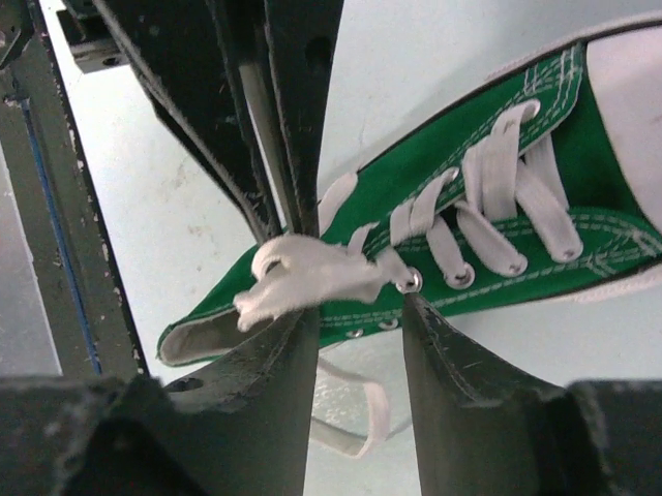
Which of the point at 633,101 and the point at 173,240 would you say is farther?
the point at 173,240

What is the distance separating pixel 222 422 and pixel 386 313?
0.12 m

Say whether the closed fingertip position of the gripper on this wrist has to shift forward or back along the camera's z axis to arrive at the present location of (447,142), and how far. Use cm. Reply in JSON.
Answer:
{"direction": "forward", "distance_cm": 2.0}

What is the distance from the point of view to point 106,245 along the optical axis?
1.226 feet

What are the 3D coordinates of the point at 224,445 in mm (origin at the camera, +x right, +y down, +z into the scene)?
(-13, 24, 54)

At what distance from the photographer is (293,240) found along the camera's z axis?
134mm

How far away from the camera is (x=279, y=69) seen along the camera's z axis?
0.11m

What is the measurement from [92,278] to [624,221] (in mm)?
392

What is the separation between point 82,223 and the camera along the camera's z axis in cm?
39.2

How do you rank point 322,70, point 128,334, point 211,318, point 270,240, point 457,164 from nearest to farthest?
point 322,70
point 270,240
point 457,164
point 211,318
point 128,334

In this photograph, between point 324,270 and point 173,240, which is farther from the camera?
point 173,240

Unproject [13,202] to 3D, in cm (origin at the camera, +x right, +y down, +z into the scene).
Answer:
(-31.2, -4.5, 45.7)

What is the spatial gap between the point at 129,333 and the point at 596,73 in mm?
358

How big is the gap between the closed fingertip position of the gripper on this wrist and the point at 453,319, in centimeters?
7.8

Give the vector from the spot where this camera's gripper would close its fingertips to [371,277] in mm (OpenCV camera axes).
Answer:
(4, -9, -6)

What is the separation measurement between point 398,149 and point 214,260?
0.17m

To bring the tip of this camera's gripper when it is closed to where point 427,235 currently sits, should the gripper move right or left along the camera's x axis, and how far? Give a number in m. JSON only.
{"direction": "right", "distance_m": 0.023}

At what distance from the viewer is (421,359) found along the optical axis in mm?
96

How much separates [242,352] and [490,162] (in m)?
0.10

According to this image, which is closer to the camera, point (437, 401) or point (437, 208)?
point (437, 401)

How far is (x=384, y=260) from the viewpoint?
15.5 cm

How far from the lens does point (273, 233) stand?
137mm

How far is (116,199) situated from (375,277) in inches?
11.31

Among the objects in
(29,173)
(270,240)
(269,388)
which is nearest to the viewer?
(269,388)

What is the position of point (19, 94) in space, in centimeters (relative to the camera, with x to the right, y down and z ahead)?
(-29.0, -14.3, 43.1)

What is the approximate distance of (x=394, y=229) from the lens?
0.15m

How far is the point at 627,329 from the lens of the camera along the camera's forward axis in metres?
0.17
